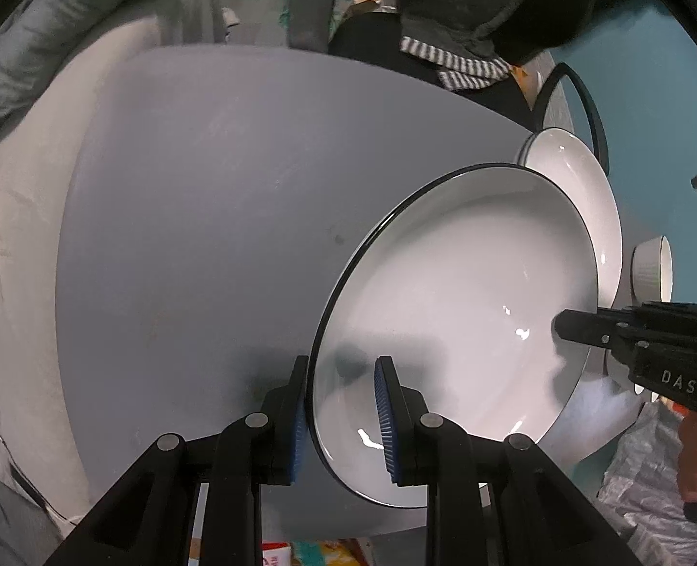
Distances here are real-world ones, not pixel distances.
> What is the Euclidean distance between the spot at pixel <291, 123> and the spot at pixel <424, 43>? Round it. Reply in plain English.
roughly 0.47m
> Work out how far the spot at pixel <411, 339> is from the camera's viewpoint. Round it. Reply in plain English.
The camera is 0.12m from the spot at pixel <411, 339>.
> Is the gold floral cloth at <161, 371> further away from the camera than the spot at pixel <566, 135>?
This image doesn't seem to have a gold floral cloth in it.
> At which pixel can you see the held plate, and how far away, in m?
<460, 300>, 0.13m
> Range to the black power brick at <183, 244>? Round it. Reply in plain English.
I can't answer that: there isn't a black power brick in the photo.
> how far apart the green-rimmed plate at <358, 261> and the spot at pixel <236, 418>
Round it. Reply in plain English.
This image doesn't seem to have a green-rimmed plate in it.
